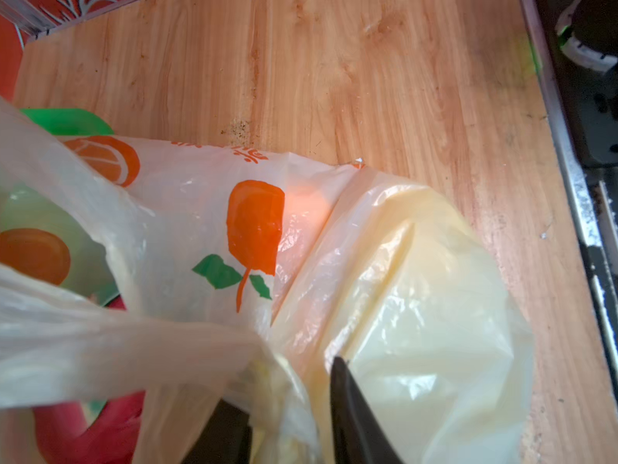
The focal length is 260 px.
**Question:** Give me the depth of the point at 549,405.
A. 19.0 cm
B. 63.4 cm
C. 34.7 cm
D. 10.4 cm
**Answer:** A

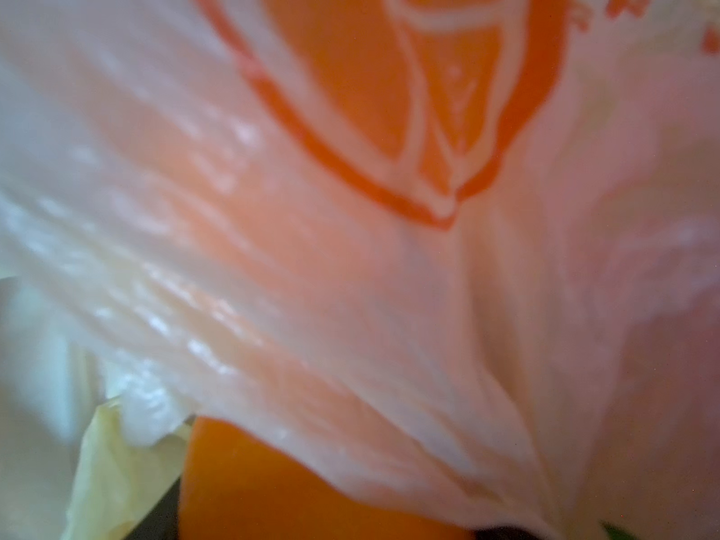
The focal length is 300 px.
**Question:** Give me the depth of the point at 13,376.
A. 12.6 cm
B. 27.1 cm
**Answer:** A

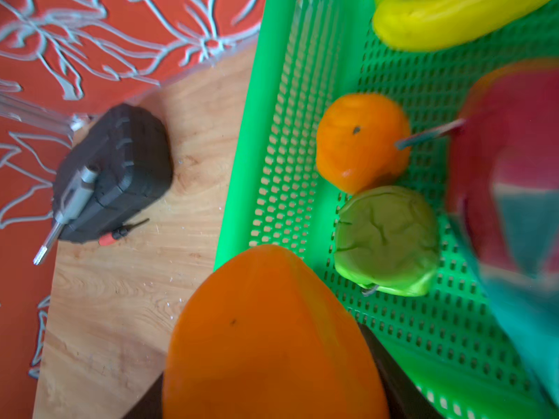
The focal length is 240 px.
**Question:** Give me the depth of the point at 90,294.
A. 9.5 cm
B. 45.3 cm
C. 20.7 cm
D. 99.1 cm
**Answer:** B

